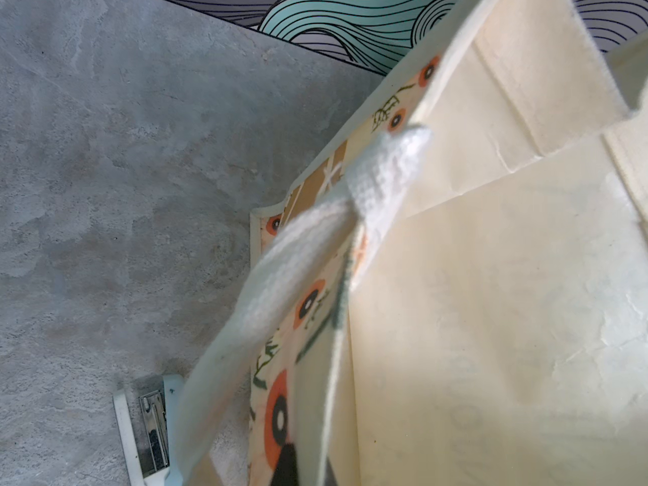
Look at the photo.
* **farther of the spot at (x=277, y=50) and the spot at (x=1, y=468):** The spot at (x=277, y=50).
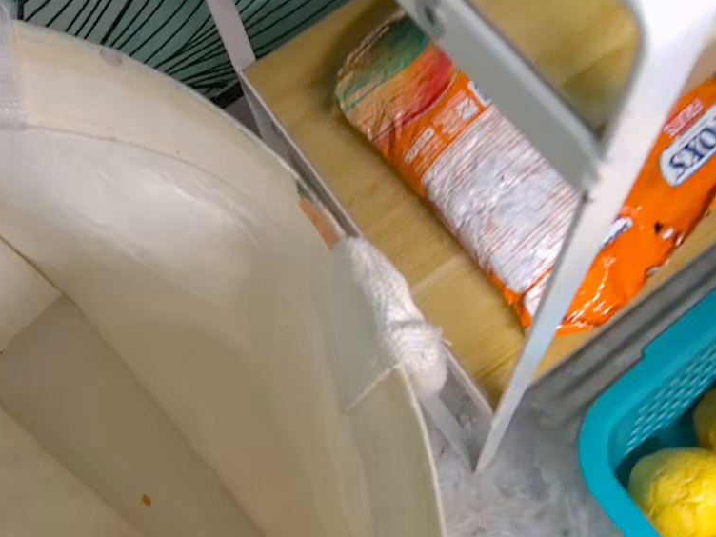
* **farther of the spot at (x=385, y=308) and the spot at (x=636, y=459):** The spot at (x=636, y=459).
